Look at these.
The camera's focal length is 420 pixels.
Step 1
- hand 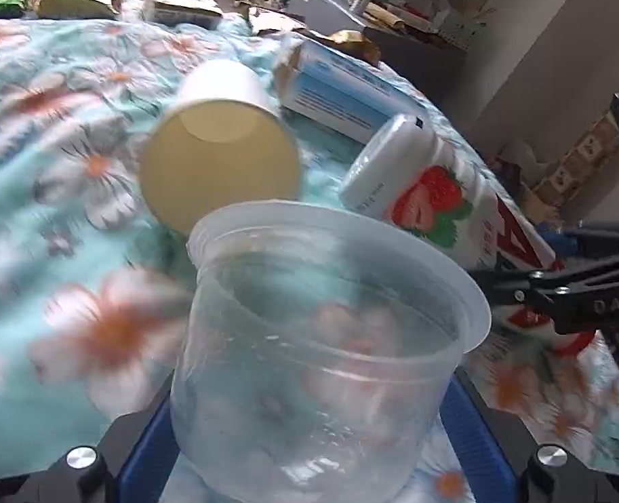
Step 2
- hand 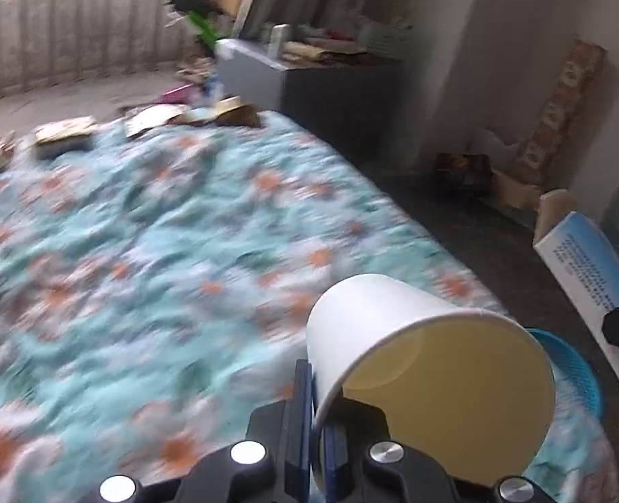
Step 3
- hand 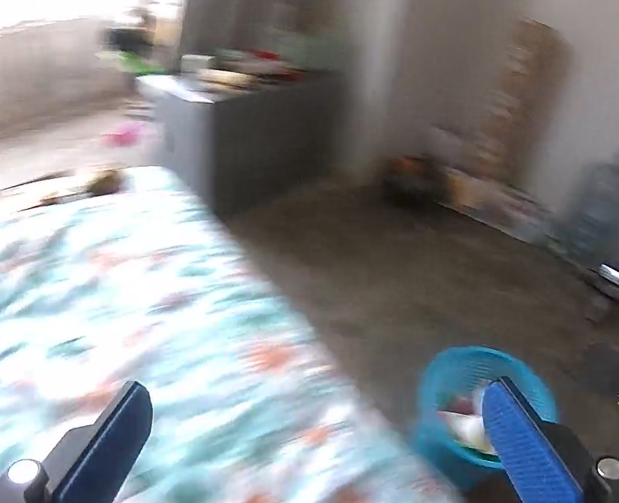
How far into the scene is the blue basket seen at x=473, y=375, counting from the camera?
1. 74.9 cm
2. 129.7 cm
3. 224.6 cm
1
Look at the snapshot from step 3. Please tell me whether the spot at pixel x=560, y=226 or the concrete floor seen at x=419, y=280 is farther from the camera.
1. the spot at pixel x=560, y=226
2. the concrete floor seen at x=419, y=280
1
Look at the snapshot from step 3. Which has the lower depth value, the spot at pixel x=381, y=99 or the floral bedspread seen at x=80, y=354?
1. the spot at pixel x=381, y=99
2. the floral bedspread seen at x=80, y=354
2
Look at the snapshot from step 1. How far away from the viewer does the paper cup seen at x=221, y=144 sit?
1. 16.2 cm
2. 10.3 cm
1
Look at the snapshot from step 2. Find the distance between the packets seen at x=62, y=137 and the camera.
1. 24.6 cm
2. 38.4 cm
2
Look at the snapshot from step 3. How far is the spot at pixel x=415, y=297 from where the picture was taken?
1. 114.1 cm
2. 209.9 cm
1
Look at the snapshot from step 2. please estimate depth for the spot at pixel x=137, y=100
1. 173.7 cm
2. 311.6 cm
1
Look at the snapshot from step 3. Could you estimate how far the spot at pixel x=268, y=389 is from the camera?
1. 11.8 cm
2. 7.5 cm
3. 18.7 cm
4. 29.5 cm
4
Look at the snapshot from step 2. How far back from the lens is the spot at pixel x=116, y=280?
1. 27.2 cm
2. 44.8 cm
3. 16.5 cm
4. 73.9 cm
1
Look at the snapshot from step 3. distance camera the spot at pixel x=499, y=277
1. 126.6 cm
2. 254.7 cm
1
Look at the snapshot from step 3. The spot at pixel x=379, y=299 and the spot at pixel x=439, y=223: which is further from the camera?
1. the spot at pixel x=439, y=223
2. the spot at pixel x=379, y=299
1
